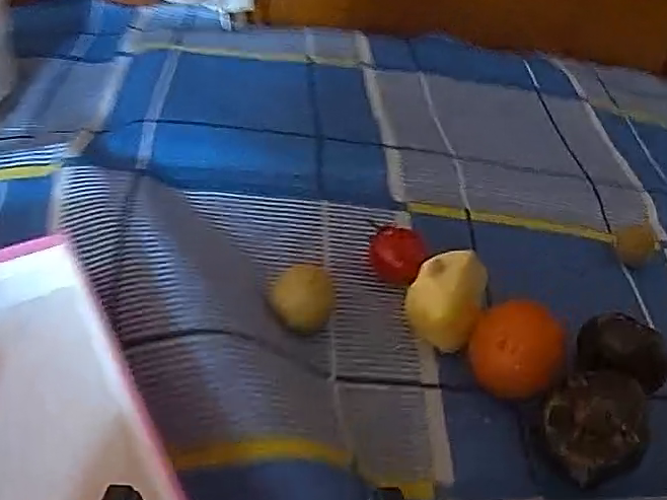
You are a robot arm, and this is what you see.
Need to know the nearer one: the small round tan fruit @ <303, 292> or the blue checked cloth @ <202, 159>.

The nearer one is the small round tan fruit.

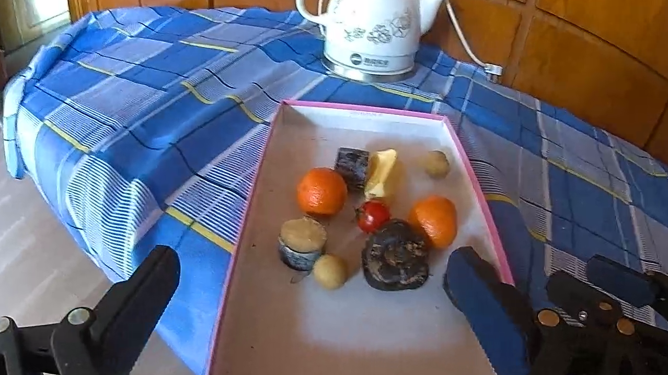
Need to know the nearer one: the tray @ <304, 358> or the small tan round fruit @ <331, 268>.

The nearer one is the tray.

